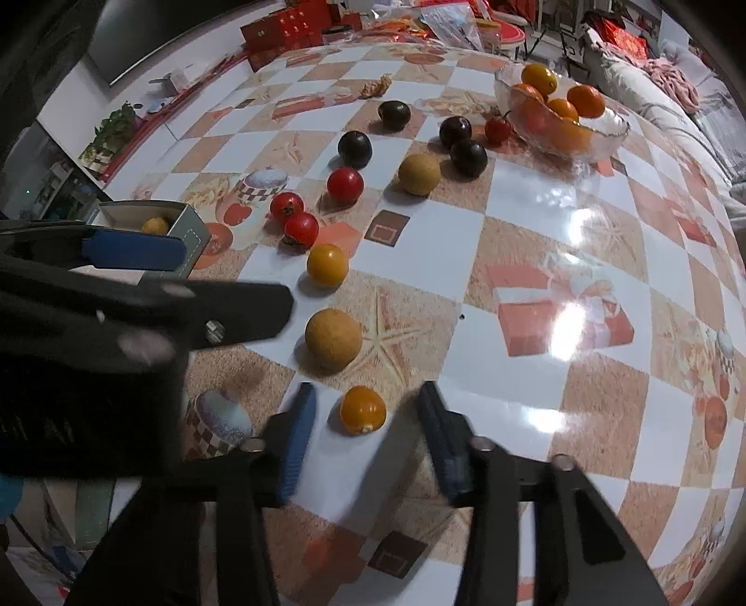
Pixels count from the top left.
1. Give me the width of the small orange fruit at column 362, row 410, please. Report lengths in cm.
~2.0 centimetres
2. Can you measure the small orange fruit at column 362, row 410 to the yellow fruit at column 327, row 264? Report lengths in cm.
~7.2 centimetres
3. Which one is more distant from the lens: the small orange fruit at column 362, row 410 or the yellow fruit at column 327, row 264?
the yellow fruit
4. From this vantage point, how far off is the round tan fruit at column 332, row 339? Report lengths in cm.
~12.4 centimetres
